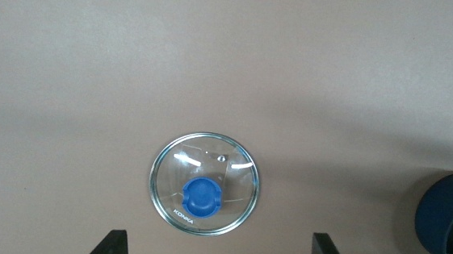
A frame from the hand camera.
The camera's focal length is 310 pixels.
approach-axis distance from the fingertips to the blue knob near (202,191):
282 millimeters
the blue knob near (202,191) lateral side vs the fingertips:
left
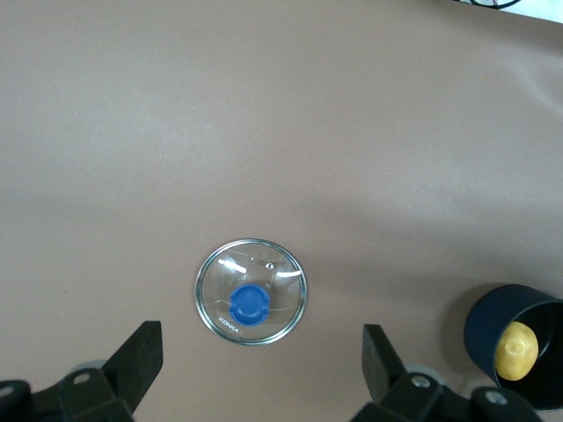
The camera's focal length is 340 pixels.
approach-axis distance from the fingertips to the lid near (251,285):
316 millimeters
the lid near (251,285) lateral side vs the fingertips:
left
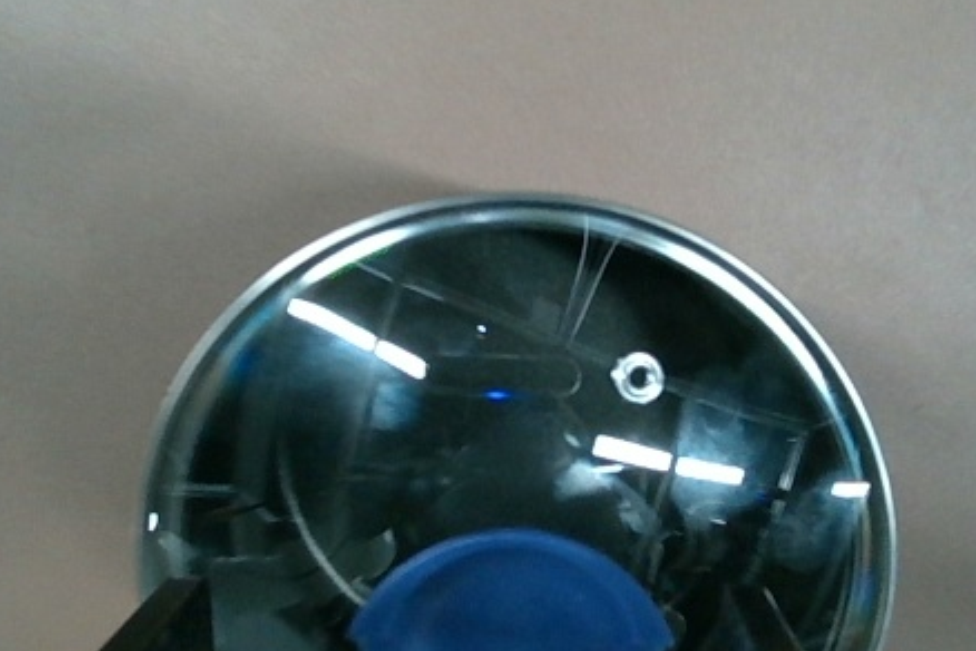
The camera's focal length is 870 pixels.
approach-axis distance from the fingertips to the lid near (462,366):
34 millimeters
